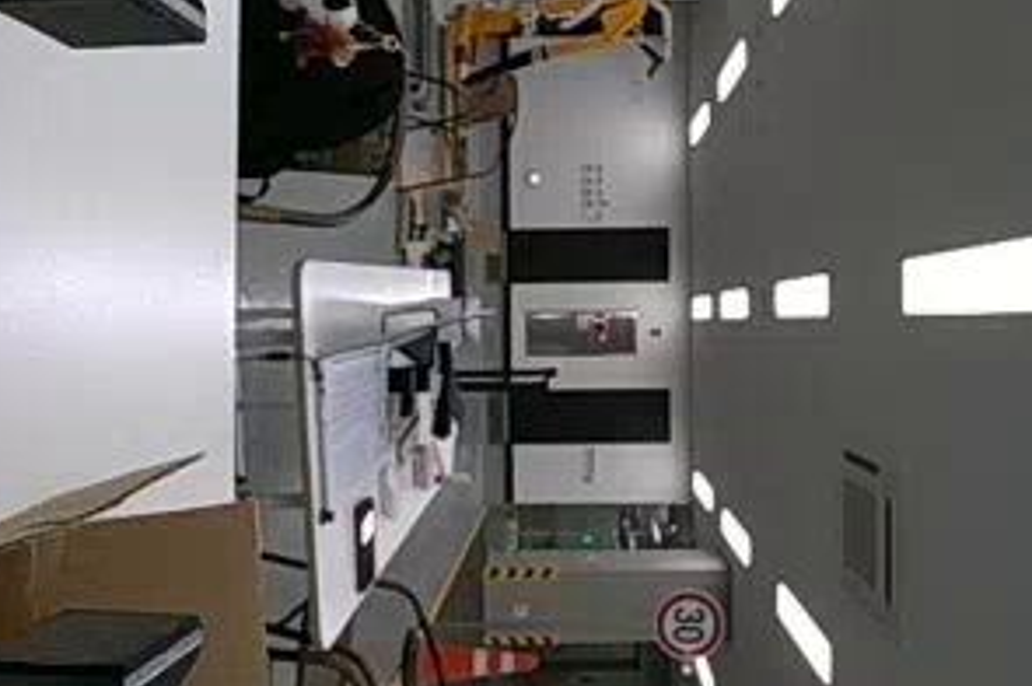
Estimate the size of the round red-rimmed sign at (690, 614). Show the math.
Physical span ≈ 44.9 cm
Endpoints: (690, 589), (690, 659)
Apparent span = 659 − 589 = 70 px
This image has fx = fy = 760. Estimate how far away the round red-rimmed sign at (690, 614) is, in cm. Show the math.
Distance = focal length × physical span ÷ apparent span = 760 × 44.9 ÷ 70 = 487.5 cm
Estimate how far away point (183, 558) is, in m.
0.276
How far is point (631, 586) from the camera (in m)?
8.014
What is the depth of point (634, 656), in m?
10.507
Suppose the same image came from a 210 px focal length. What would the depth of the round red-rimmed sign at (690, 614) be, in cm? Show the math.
Distance = focal length × physical span ÷ apparent span = 210 × 44.9 ÷ 70 = 134.7 cm
